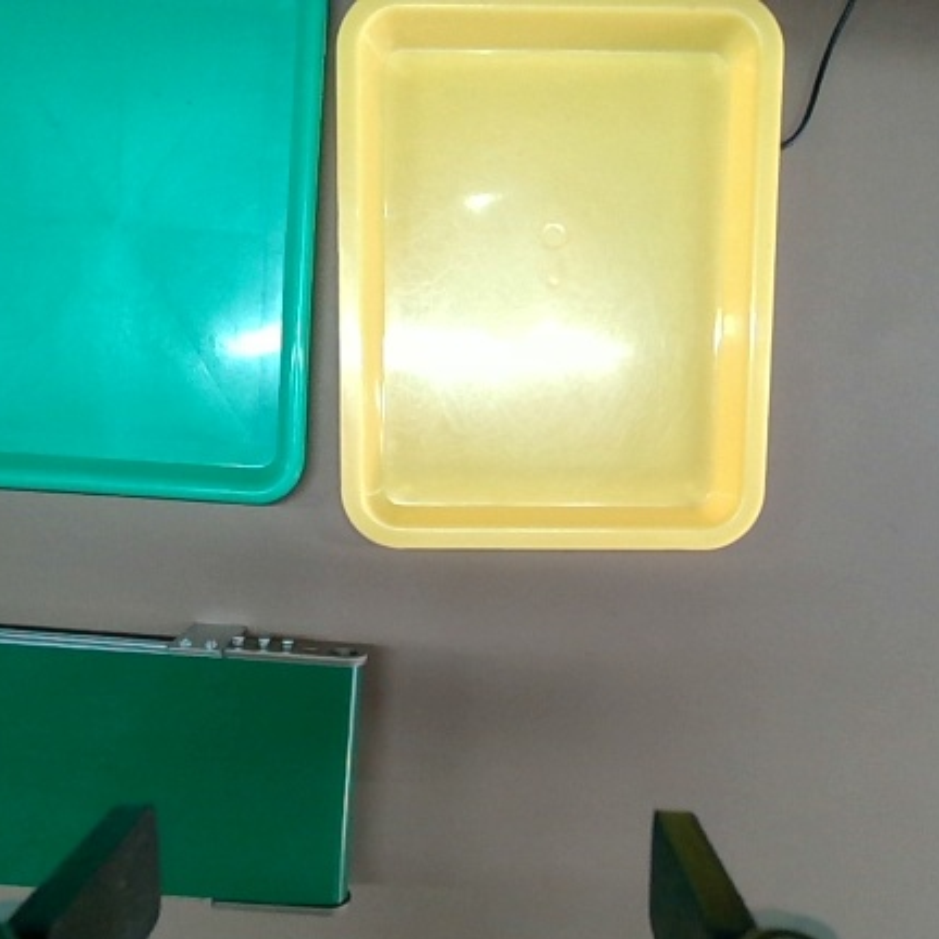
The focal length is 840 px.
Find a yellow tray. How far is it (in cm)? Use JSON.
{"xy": [557, 164], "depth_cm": 52.8}
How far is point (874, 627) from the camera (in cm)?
56.6
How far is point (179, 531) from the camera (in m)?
0.55
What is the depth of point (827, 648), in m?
0.57
